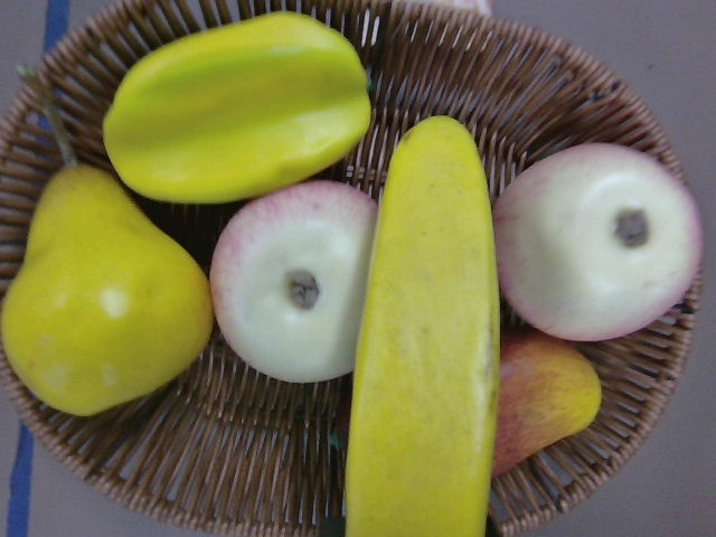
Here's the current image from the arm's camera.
Input: need width of the starfruit at (237, 111)
Give it in m. Round it. Leave out the unit.
Output: 0.06
Input: Is the starfruit at (237, 111) nearer the camera than the basket, or is it the reverse?
Output: starfruit
Input: Roughly how long would you say the starfruit at (237, 111) is, in m? Round it. Leave out the unit.
Output: 0.10
Input: Tell me how far into the scene the pear at (107, 313) sits, measured from the camera. Give it in m. Round it. Leave out the unit.
Output: 0.17
Input: Report the depth value at the apple at (292, 254). Give it in m. Round it. Leave out the unit.
Output: 0.18
